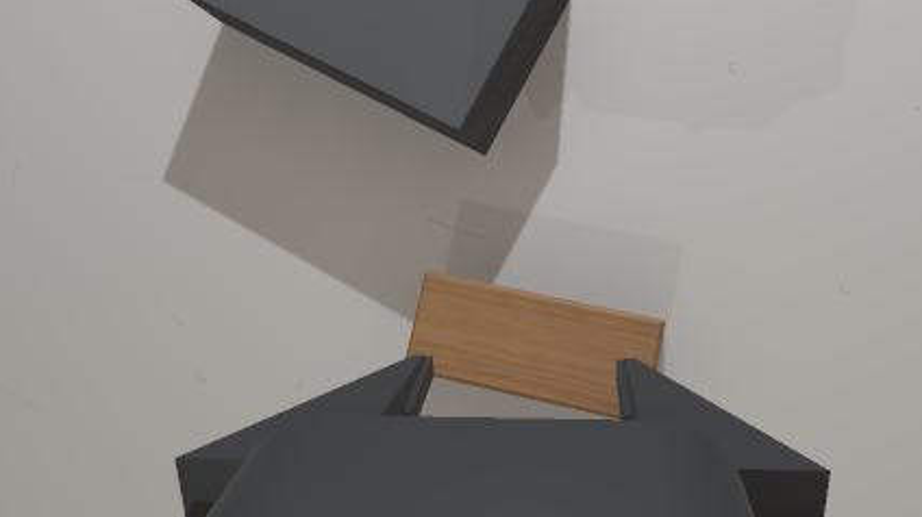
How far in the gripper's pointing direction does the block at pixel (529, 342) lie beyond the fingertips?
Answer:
approximately 4.4 cm
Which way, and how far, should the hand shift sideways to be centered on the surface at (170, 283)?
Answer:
left by 13.2 cm
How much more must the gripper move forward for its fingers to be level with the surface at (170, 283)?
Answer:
approximately 8.7 cm
